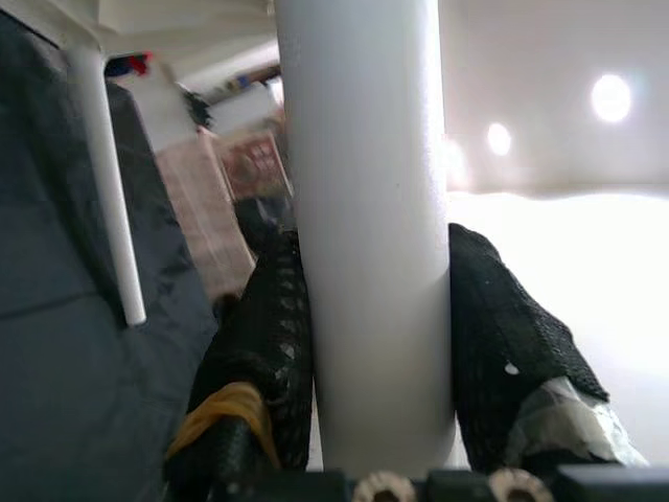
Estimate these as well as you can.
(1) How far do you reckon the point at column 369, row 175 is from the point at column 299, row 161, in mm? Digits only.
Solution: 14
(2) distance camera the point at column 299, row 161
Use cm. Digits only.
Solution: 7.4
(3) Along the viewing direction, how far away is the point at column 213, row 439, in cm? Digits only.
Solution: 6.3
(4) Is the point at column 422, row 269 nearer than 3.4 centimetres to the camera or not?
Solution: No.
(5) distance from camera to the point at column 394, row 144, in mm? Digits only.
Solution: 68
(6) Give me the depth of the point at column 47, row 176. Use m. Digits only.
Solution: 0.520
